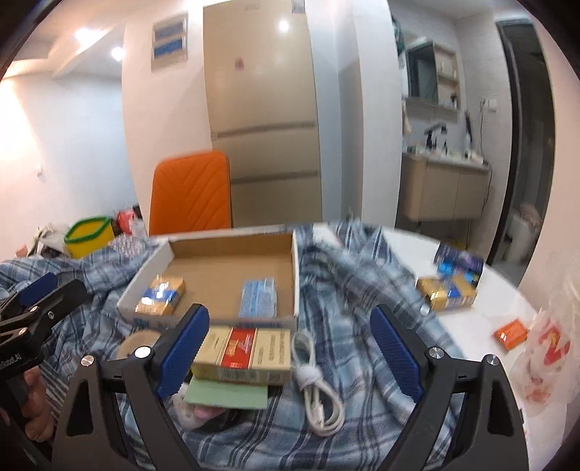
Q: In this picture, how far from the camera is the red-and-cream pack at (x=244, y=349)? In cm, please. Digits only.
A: 18
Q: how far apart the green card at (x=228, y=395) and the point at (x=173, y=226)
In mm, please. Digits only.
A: 693
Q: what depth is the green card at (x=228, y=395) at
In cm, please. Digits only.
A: 15
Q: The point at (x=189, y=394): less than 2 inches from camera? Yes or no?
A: No
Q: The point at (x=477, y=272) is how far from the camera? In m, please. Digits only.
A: 0.27
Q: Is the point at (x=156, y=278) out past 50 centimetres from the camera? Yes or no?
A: No
